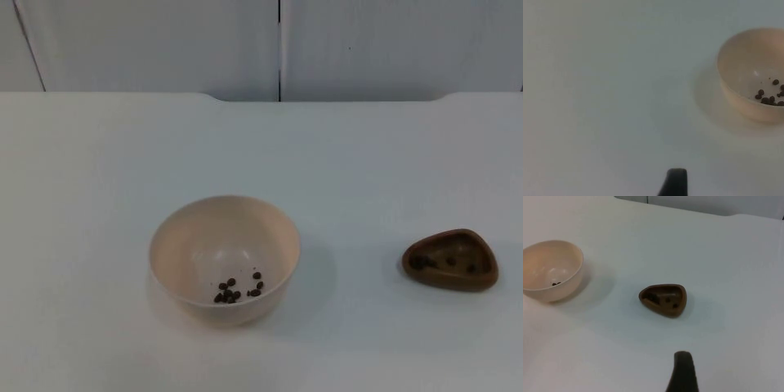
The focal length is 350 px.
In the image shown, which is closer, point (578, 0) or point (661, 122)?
point (661, 122)

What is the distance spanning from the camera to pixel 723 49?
472mm

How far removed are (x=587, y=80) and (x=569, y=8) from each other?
0.637ft

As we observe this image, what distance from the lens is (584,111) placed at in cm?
50.1

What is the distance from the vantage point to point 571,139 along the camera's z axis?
472 mm

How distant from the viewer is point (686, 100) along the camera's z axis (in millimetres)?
502

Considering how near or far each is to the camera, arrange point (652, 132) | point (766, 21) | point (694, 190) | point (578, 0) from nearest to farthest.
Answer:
point (694, 190)
point (652, 132)
point (766, 21)
point (578, 0)

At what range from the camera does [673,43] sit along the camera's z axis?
0.58 metres

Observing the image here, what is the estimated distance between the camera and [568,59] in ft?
1.88

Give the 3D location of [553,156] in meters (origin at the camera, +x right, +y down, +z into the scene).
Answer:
(-0.126, 0.075, 0.457)

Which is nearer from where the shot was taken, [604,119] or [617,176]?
[617,176]

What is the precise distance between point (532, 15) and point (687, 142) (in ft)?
1.27

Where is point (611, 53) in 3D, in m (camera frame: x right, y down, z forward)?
(-0.069, -0.073, 0.576)

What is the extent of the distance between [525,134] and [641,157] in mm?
160

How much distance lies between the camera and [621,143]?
1.517 ft

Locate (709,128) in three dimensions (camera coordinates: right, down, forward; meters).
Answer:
(0.076, 0.041, 0.468)

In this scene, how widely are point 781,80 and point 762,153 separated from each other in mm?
132

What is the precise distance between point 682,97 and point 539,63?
0.24 meters

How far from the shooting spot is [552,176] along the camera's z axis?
439mm

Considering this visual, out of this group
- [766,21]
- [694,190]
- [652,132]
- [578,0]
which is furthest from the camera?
[578,0]

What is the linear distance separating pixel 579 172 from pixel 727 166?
7.20 inches

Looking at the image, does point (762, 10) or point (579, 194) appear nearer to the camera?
point (579, 194)

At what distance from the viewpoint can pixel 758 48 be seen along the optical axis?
19.70 inches
